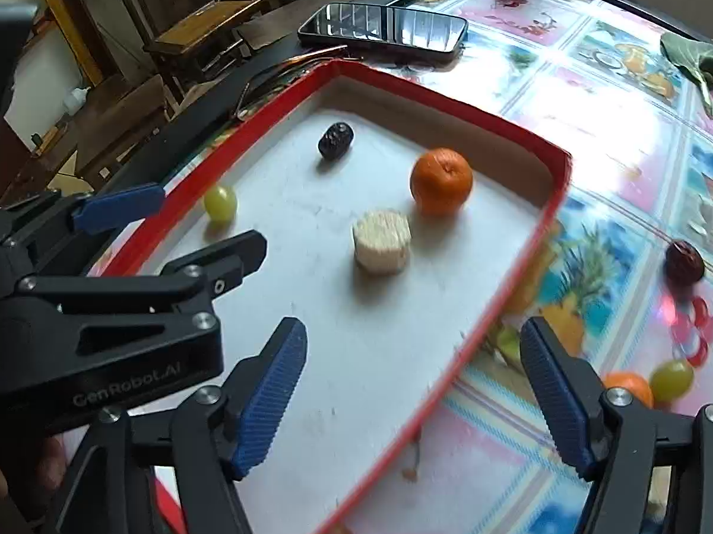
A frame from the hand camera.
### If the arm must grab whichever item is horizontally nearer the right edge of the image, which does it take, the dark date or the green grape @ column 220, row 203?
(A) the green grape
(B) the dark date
B

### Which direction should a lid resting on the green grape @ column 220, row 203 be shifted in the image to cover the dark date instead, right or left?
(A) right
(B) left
A

